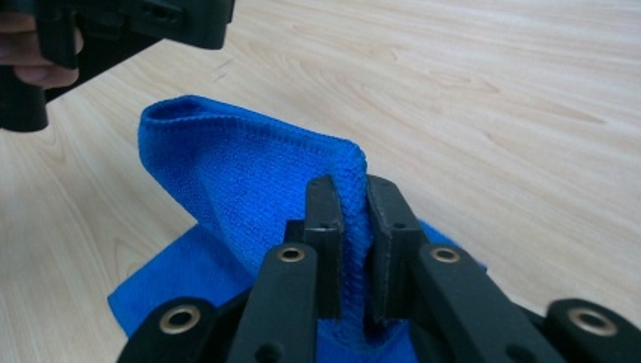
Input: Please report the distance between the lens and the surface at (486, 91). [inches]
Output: 10 in
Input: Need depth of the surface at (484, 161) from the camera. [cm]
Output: 22 cm
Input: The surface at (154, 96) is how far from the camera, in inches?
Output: 14 in
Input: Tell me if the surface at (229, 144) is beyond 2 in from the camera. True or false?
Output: true
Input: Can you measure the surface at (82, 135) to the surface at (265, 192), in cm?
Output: 33 cm
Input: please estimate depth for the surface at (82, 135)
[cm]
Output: 34 cm
